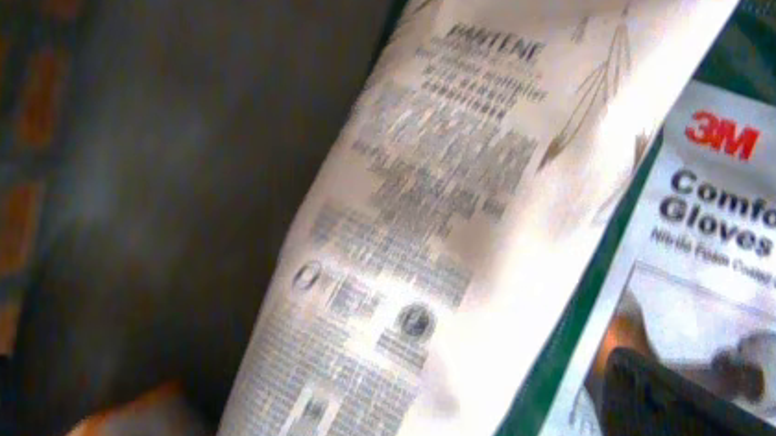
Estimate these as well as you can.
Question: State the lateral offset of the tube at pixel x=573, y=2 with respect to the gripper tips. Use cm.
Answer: Right by 5.7 cm.

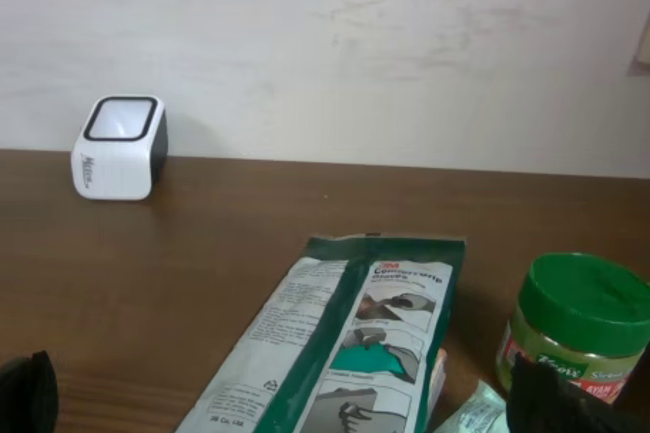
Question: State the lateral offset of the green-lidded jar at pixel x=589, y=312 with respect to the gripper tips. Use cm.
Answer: Right by 16.7 cm.

